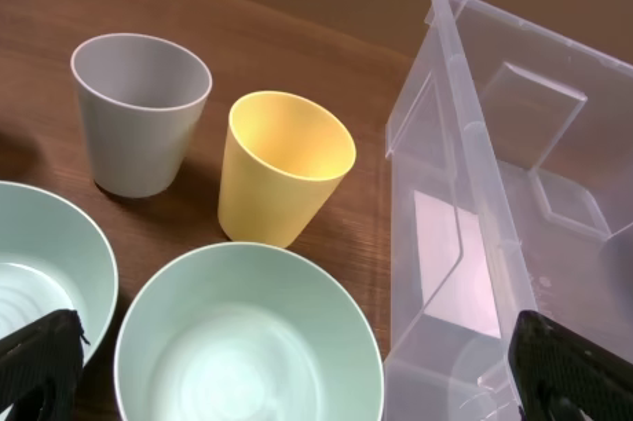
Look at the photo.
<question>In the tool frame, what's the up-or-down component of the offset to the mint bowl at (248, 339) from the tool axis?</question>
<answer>down by 0.117 metres</answer>
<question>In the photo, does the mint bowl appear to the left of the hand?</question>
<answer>yes</answer>
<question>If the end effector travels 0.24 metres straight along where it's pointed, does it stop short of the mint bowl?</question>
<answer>no</answer>
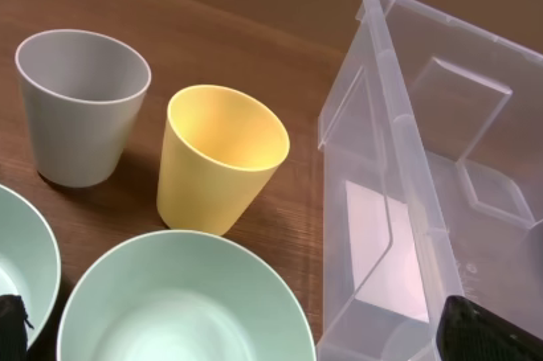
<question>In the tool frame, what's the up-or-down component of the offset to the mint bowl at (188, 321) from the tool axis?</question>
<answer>down by 0.118 metres</answer>
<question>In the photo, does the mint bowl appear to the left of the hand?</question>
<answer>yes</answer>
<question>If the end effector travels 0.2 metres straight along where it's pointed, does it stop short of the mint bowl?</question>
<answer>no</answer>
